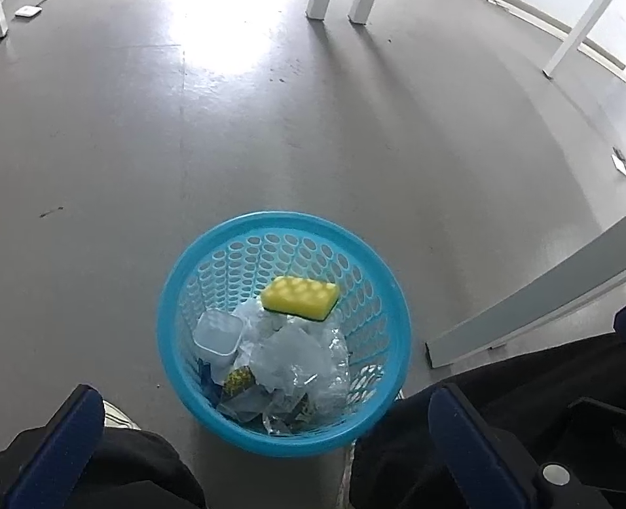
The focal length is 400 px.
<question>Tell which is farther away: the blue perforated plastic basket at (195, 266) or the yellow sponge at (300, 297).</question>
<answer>The yellow sponge is deeper.</answer>
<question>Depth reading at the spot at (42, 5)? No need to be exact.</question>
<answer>905 millimeters from the camera.</answer>
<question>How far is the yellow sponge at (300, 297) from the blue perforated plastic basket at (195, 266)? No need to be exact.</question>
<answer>Looks like 143 millimeters.</answer>
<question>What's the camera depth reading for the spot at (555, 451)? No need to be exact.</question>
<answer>That's 187 millimeters.</answer>
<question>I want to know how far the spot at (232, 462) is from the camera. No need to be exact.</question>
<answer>The spot at (232, 462) sits about 522 millimeters away.</answer>
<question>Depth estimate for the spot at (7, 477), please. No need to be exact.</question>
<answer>55 millimeters.</answer>
